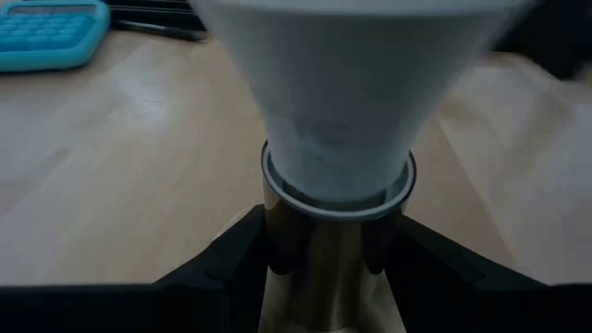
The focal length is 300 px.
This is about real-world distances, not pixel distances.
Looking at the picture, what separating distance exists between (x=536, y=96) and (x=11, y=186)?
417 millimetres

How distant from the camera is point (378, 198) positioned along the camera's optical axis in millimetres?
70

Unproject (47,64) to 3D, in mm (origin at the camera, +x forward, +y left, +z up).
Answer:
(269, 228, 96)

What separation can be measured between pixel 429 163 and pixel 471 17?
17.7cm

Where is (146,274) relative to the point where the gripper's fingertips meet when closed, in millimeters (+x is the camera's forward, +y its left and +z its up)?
(26, 79, -29)

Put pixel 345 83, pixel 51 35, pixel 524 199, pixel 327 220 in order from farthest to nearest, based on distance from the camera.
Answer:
pixel 51 35 → pixel 524 199 → pixel 327 220 → pixel 345 83

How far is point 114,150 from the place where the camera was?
200 millimetres

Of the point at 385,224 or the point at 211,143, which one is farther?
the point at 211,143

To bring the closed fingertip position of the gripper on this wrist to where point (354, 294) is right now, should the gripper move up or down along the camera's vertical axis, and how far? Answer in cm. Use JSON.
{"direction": "down", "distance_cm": 1.9}

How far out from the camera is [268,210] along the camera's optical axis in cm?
8.2

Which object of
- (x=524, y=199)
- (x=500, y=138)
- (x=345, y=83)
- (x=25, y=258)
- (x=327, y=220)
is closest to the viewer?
(x=345, y=83)

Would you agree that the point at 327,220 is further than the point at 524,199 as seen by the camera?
No

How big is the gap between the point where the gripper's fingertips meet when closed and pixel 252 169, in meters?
0.092

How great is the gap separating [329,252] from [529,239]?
145 millimetres

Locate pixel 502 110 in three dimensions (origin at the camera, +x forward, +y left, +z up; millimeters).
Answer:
(262, -180, 52)

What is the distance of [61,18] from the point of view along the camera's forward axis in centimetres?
31.0

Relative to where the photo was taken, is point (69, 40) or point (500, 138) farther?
point (69, 40)

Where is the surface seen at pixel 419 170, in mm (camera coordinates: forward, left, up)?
(197, -80, -1)

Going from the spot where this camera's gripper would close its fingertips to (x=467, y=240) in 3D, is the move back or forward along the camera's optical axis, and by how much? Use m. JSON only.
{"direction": "forward", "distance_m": 0.048}

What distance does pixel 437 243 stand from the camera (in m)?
0.075

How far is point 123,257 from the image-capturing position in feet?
0.464

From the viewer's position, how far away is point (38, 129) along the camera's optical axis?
21.4 centimetres

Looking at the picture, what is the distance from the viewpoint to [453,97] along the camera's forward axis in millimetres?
277

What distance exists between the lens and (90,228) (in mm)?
153

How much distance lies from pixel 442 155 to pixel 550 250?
0.082 m

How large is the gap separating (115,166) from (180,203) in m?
0.059

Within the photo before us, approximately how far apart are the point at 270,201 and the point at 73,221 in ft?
0.451
